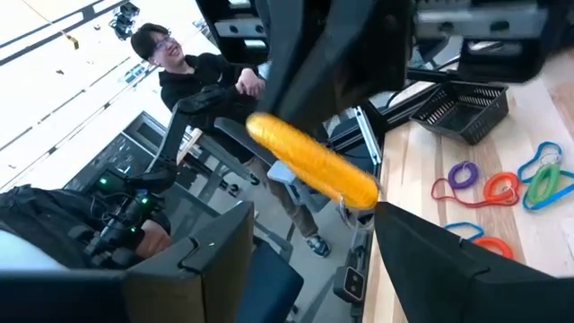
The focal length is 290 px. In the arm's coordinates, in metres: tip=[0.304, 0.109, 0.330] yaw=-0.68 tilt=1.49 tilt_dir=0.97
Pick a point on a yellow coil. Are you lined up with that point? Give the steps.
Yellow coil: pixel (321, 169)
Going straight down, the gripper lands: below the image
Error right in the image ≈ 0.013 m
Error up in the image ≈ -0.002 m
Image right, in the arm's axes = (cos(yaw), sin(yaw)) = (cos(-0.68), sin(-0.68)) = (0.778, -0.629)
Image up, in the arm's axes = (-sin(yaw), cos(yaw)) = (0.629, 0.778)
Move = error right × image right + error up × image up = 0.013 × (0.778, -0.629) + (-0.002) × (0.629, 0.778) = (0.009, -0.010) m
New position = tip + move = (0.304, 0.109) + (0.009, -0.010) = (0.313, 0.099) m
Length of the move = √(0.009² + (-0.010)²) = 0.013 m
Lined up (within 0.02 m)? 0.013 < 0.02, so yes
